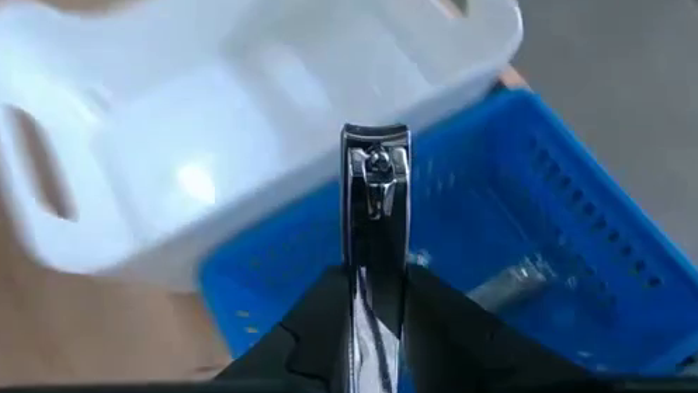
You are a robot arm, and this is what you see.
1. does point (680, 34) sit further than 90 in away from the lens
No
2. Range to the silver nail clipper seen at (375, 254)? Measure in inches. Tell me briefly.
Along the camera's viewing axis, the silver nail clipper seen at (375, 254) is 3.5 in out.
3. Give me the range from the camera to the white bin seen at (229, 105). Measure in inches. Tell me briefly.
Looking through the camera, the white bin seen at (229, 105) is about 10.1 in away.
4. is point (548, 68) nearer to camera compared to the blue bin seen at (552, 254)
No
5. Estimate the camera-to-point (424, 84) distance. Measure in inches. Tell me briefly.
In this image, the depth of point (424, 84) is roughly 10.0 in.
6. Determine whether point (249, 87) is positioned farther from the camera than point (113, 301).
Yes
